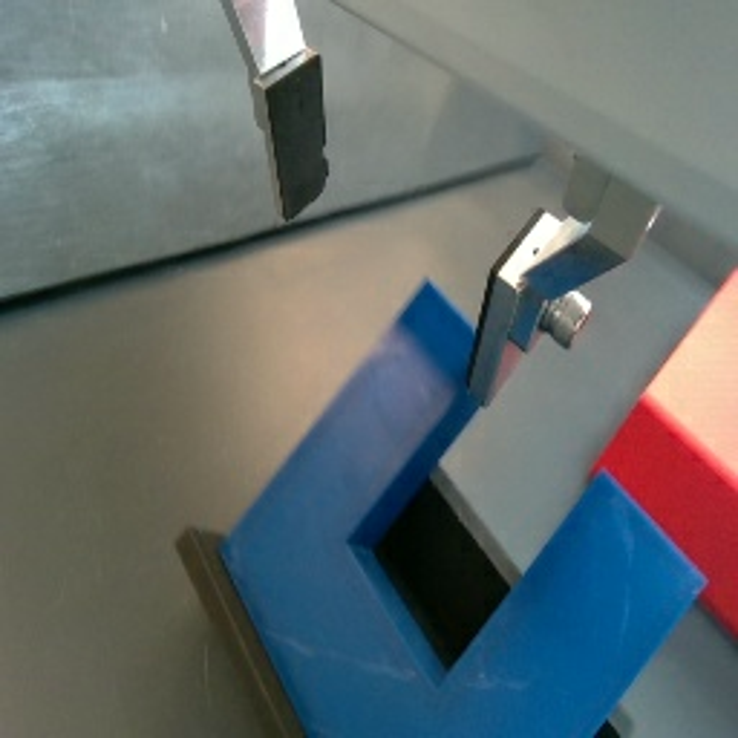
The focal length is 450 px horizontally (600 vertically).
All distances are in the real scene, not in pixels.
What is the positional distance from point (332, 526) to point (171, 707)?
0.241 ft

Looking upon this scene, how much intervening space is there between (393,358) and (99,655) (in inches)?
4.95

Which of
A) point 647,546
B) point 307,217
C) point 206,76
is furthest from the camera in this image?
point 307,217

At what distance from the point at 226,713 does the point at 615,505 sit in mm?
133

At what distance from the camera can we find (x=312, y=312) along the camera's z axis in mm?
279

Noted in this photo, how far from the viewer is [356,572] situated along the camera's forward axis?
0.134 metres

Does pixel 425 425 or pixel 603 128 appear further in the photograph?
pixel 425 425

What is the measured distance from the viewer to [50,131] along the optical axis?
0.231 meters

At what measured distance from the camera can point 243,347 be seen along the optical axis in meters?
0.248

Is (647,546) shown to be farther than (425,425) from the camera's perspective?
No

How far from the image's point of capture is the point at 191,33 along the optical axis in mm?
280

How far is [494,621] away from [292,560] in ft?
0.201

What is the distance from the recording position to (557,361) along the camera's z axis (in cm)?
31.3

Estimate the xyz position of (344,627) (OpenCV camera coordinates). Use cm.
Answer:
(-0.5, 5.7, 13.1)

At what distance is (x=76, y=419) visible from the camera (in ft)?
0.654

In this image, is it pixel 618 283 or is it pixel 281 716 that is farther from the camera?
pixel 618 283

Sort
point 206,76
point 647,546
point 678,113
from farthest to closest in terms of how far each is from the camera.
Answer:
point 206,76 → point 647,546 → point 678,113

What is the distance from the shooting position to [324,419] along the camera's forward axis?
0.494ft

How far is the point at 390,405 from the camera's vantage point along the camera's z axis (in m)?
0.145

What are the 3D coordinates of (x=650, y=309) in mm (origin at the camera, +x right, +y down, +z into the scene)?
(253, -38, 390)

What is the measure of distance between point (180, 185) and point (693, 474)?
0.299 meters

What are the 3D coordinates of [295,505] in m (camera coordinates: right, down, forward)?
(-0.021, 0.033, 0.146)

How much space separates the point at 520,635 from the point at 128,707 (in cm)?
12.5
